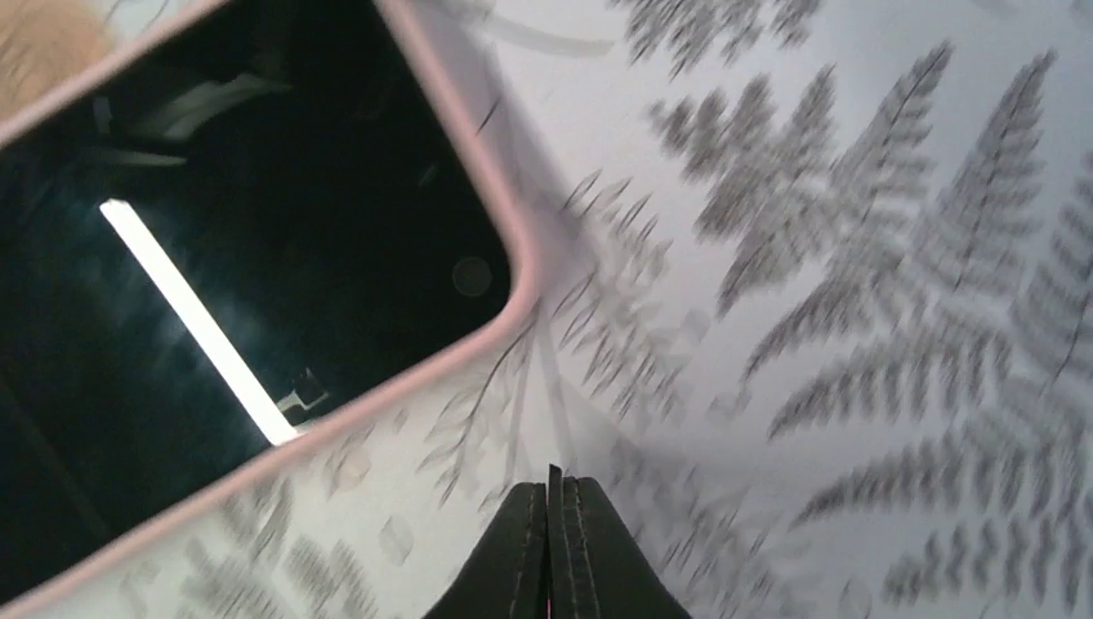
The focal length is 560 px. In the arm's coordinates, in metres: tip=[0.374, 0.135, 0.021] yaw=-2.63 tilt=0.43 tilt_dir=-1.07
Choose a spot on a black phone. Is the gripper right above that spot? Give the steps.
Black phone: pixel (251, 252)
Going straight down, the gripper lands at: (560, 489)
Gap right in the picture ~ -0.059 m
Gap up in the picture ~ 0.047 m
Picture right, in the arm's axes = (cos(yaw), sin(yaw)) = (cos(-2.63), sin(-2.63)) = (-0.872, -0.490)
Picture up, in the arm's axes = (-sin(yaw), cos(yaw)) = (0.490, -0.872)
Move = gap right * picture right + gap up * picture up = -0.059 * (-0.872, -0.490) + 0.047 * (0.490, -0.872) = (0.074, -0.012) m
Target = tip + move = (0.374, 0.135) + (0.074, -0.012) = (0.448, 0.123) m
Length of the move = sqrt(0.074**2 + (-0.012)**2) = 0.075 m
Lined up (within 0.02 m)? 0.075 >= 0.02, so no
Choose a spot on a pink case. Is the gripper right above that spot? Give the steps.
Pink case: pixel (511, 213)
Going straight down, the gripper lands at: (560, 489)
Gap right in the picture ~ -0.009 m
Gap up in the picture ~ 0.053 m
Picture right, in the arm's axes = (cos(yaw), sin(yaw)) = (cos(-2.63), sin(-2.63)) = (-0.872, -0.490)
Picture up, in the arm's axes = (-sin(yaw), cos(yaw)) = (0.490, -0.872)
Move = gap right * picture right + gap up * picture up = -0.009 * (-0.872, -0.490) + 0.053 * (0.490, -0.872) = (0.034, -0.042) m
Target = tip + move = (0.374, 0.135) + (0.034, -0.042) = (0.408, 0.093) m
Length of the move = sqrt(0.034**2 + (-0.042)**2) = 0.054 m
Lined up (within 0.02 m)? 0.054 >= 0.02, so no
